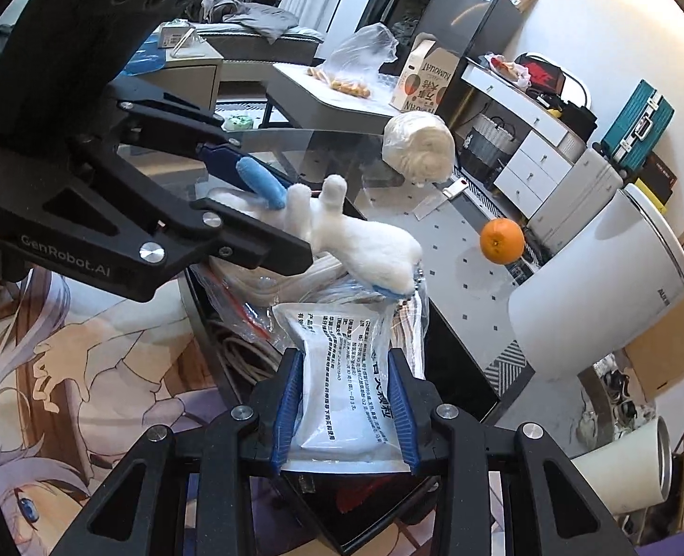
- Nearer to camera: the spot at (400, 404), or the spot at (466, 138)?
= spot at (400, 404)
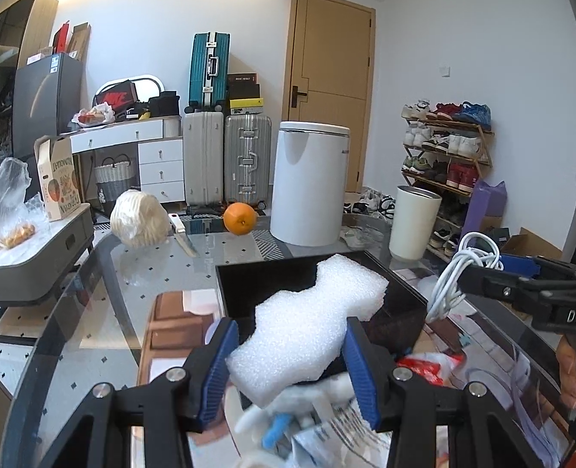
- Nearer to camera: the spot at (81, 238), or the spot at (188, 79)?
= spot at (81, 238)
